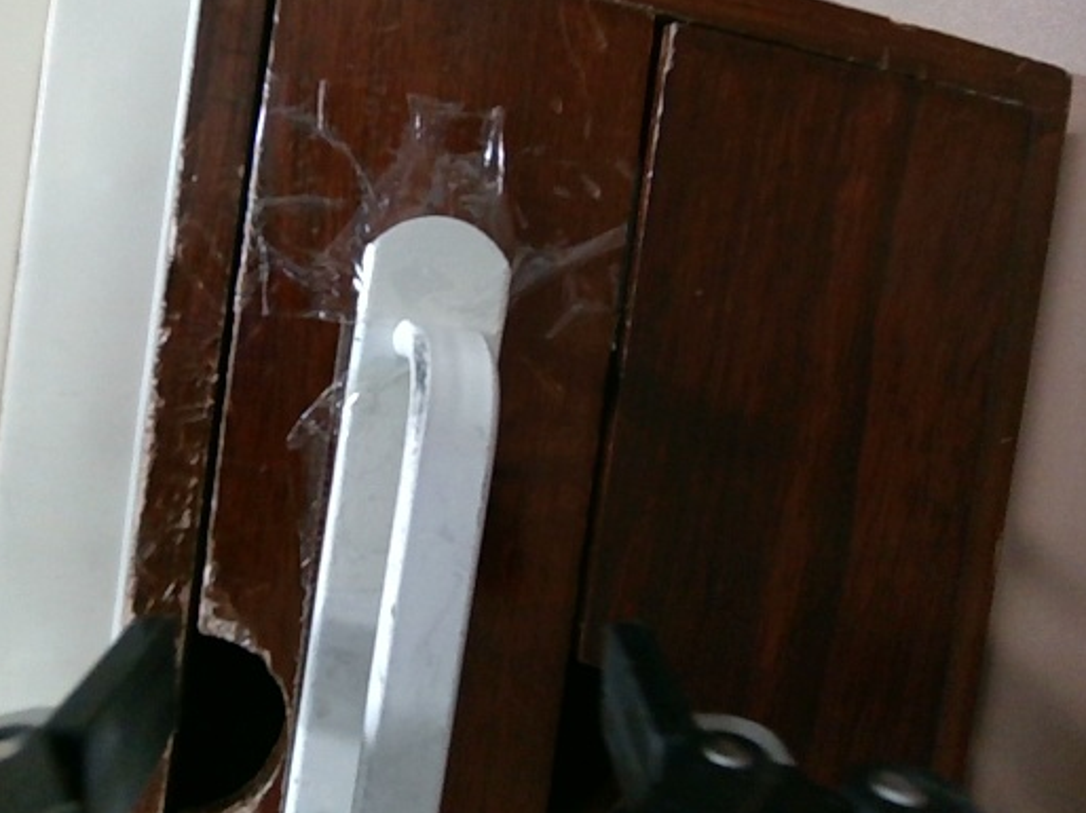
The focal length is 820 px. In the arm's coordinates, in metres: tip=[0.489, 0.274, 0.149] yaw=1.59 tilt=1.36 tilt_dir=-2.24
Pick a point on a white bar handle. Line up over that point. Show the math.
White bar handle: pixel (404, 516)
Where the gripper would land: (380, 600)
Error right in the image ≈ 0.034 m
Error up in the image ≈ 0.007 m
Image right, in the arm's axes = (cos(yaw), sin(yaw)) = (cos(1.59), sin(1.59)) = (-0.019, 1.000)
Image up, in the arm's axes = (-sin(yaw), cos(yaw)) = (-1.000, -0.019)
Move = error right × image right + error up × image up = 0.034 × (-0.019, 1.000) + 0.007 × (-1.000, -0.019) = (-0.008, 0.034) m
Goal = tip + move = (0.489, 0.274) + (-0.008, 0.034) = (0.481, 0.308) m
Distance to move = √((-0.008)² + 0.034²) = 0.035 m
Lined up before the move (within 0.02 m)? 0.035 ≥ 0.02, so no
